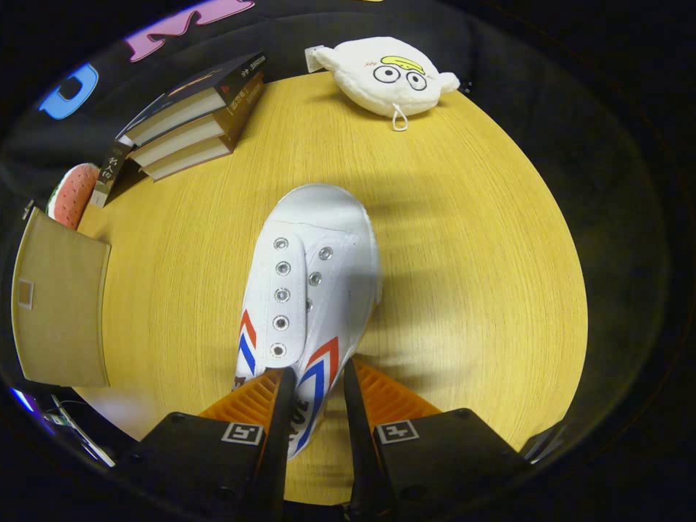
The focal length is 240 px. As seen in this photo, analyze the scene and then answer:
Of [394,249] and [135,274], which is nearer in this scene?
[394,249]

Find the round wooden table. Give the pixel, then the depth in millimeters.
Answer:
(476, 275), 170 millimeters

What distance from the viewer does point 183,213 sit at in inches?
9.48

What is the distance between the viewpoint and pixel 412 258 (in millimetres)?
182

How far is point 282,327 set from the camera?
0.128 metres

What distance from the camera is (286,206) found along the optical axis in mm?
156

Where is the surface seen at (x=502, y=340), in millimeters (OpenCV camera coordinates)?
(123, 68, 147)

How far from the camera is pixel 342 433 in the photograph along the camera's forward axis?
0.445ft

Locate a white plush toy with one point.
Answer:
(388,75)

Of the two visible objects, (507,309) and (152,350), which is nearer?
(507,309)

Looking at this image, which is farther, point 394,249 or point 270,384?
point 394,249

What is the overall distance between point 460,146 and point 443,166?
5.3cm

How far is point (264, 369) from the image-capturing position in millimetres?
120

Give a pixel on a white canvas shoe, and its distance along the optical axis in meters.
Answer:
[309, 290], 0.135 meters

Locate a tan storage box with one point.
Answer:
(59, 304)

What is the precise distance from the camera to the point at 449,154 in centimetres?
21.8

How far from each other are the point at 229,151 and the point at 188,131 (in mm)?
72

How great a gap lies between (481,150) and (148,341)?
0.460 m

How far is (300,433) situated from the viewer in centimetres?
10.5

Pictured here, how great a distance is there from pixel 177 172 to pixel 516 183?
0.458 metres

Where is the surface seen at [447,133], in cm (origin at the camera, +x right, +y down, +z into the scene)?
(12.6, -17.8, 23.2)
